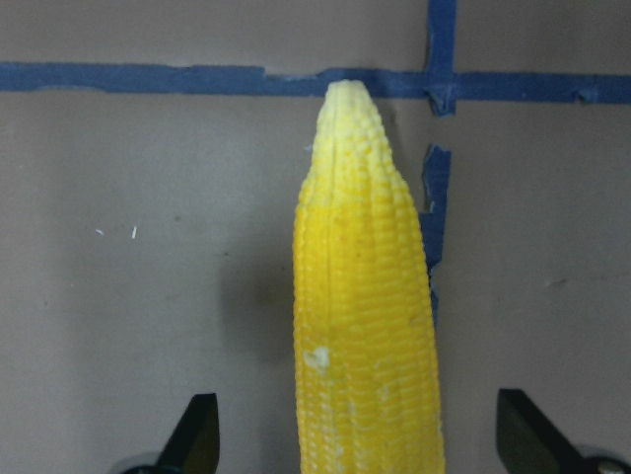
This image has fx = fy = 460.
**Question:** Report the point-to-point distance between the spot at pixel x=602, y=147 and the spot at pixel x=281, y=210. [m]
**Answer:** about 0.112 m

**Question:** Distance of the spot at pixel x=208, y=443 relative to the spot at pixel x=457, y=193, in m?
**Answer:** about 0.113 m

**Question:** What is the distance between the camera and the spot at pixel x=281, y=210, in m?
**Answer:** about 0.160 m

**Question:** What's the z-distance of the spot at pixel x=364, y=402 from the camera, in m?
**Answer:** about 0.127 m

**Question:** Which is closer to the camera if you compare the spot at pixel x=602, y=147 and the spot at pixel x=208, y=443?
**Answer:** the spot at pixel x=208, y=443

**Question:** Compared with the spot at pixel x=12, y=60, is the spot at pixel x=113, y=429 closer to the camera? (Y/N)
**Answer:** N

**Question:** Along the viewing direction, how far away is the spot at pixel x=457, y=193, in m?
**Answer:** about 0.158 m

**Question:** what's the real distance the spot at pixel x=364, y=402 to the spot at pixel x=113, y=429
[m]
**Answer:** about 0.114 m

